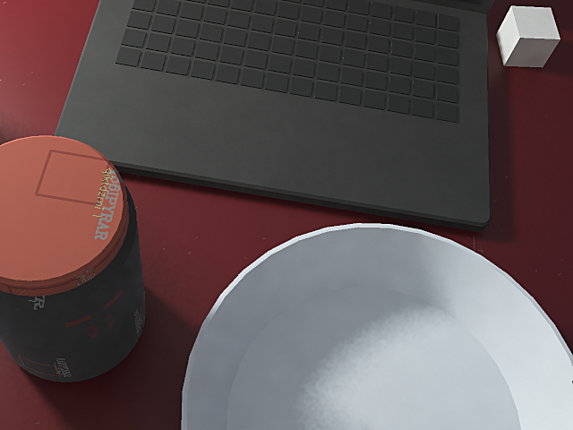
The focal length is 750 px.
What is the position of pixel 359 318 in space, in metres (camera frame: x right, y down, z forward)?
(0.048, 0.068, 0.497)

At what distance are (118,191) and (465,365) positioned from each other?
259 millimetres

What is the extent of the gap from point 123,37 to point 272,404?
0.992 feet

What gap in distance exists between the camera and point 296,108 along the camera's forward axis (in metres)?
0.56

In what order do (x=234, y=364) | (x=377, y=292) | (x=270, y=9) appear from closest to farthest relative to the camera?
1. (x=234, y=364)
2. (x=377, y=292)
3. (x=270, y=9)

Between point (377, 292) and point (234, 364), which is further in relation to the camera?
point (377, 292)

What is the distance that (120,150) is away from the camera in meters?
0.53

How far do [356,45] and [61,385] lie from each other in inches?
13.42

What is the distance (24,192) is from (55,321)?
64 millimetres

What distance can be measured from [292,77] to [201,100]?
73 mm

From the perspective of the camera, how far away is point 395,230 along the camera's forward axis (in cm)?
48.7

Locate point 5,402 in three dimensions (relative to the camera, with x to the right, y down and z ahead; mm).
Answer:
(-167, 112, 447)

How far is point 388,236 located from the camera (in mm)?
489

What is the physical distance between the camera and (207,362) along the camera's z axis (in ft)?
1.44

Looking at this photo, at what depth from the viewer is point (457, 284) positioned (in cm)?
49.6

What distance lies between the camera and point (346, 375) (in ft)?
1.56

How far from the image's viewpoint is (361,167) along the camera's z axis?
21.52 inches

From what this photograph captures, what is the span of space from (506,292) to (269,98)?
224mm

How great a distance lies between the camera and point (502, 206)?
56.0cm

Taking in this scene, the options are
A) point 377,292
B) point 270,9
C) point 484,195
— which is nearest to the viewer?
point 377,292

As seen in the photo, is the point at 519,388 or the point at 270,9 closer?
the point at 519,388

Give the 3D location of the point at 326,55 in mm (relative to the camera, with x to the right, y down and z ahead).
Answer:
(31, -126, 594)
